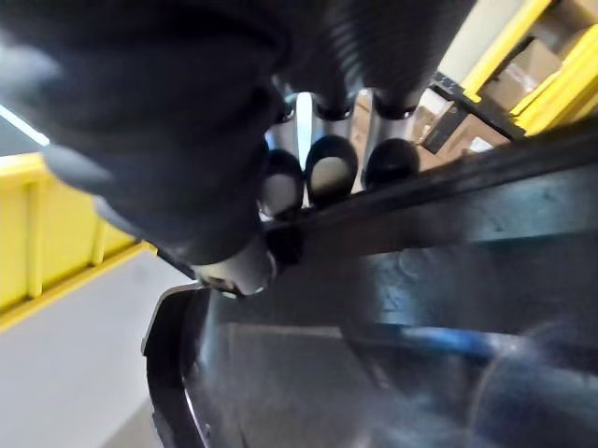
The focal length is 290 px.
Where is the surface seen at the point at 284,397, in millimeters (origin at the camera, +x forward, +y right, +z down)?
(153, 0, 83)

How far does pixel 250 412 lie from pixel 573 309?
0.544 feet

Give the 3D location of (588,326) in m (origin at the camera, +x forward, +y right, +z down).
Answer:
(0.070, 0.073, 0.021)

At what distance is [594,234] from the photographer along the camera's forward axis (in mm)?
75

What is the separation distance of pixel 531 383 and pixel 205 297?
156mm

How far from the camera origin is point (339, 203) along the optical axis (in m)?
0.112

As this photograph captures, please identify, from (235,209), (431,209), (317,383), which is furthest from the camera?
(317,383)

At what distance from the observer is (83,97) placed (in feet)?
0.131

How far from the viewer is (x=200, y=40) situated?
0.135 ft

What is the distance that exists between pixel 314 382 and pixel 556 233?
0.108 metres

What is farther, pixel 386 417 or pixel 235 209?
pixel 386 417

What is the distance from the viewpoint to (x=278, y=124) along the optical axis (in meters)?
0.100

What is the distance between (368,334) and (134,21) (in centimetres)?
11.4

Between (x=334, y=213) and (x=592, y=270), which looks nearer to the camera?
(x=592, y=270)

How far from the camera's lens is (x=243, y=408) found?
18.2cm

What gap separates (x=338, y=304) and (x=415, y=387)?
40 mm

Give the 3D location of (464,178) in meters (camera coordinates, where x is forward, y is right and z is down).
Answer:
(0.083, 0.050, -0.017)

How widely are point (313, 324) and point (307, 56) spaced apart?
0.333 ft

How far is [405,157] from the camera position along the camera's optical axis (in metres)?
0.117

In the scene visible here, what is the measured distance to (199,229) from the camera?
2.68 inches

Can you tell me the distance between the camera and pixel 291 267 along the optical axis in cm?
13.0

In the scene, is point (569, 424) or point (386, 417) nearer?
point (569, 424)

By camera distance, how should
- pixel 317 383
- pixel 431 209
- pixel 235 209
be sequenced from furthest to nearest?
pixel 317 383, pixel 431 209, pixel 235 209
